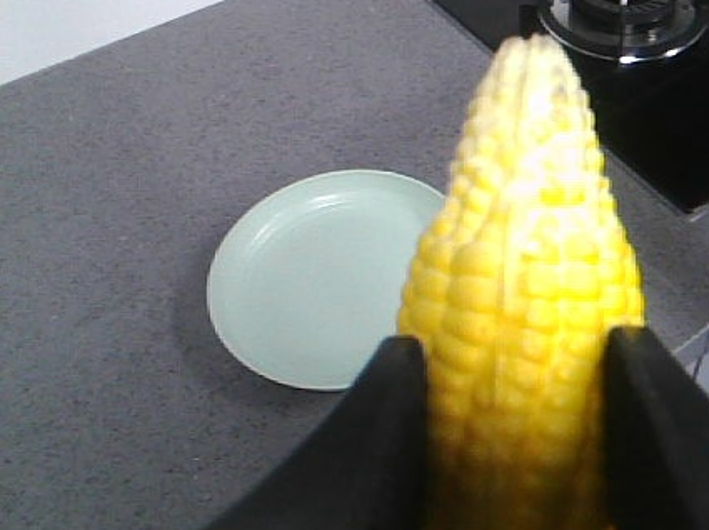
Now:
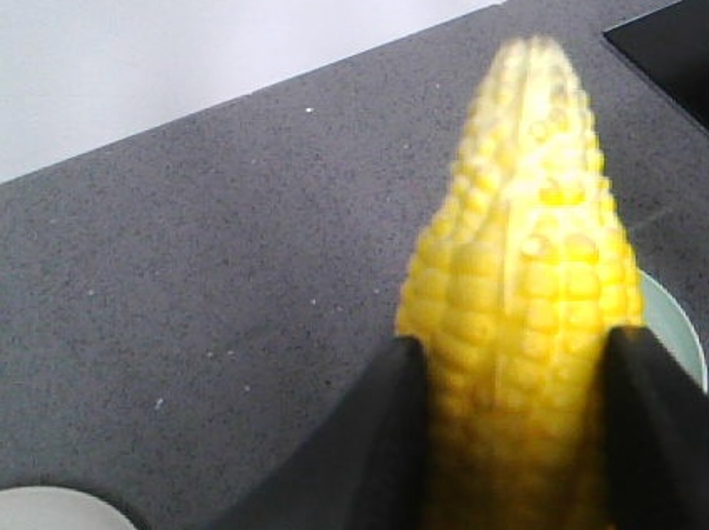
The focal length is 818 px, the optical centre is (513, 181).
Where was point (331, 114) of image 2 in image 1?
[150, 71]
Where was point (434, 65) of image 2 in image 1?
[255, 23]
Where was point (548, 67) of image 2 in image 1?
moved
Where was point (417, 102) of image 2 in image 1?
[237, 56]
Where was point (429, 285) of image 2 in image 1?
moved
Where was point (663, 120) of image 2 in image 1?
[469, 59]
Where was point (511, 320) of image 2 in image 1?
moved
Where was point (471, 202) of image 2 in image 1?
moved
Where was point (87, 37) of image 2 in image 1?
out of view
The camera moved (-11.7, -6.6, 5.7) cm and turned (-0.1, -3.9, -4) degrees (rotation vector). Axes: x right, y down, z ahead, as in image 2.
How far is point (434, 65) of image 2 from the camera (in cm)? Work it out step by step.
Same point in image 1: (255, 23)
Lens distortion: small
Without the rotation = (255, 23) rotated by (0.1, 3.9, 4) degrees = (326, 9)
Disparity in x = 326 - 434 = -108 px
Pixels from centre = 326 - 513 = -187 px
Depth = (focal length · move right - pixels from centre · move ahead) / disparity = (818 · (-11.7) - (-187) · 5.7) / (-108) = (-9570.6 - (-1065.9)) / (-108) = -8504.7 / (-108) = 78.7 cm
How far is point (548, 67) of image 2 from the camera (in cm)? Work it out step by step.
Same point in image 1: it moved, so can't triangulate
Depth by eye ≈ 13.0 cm
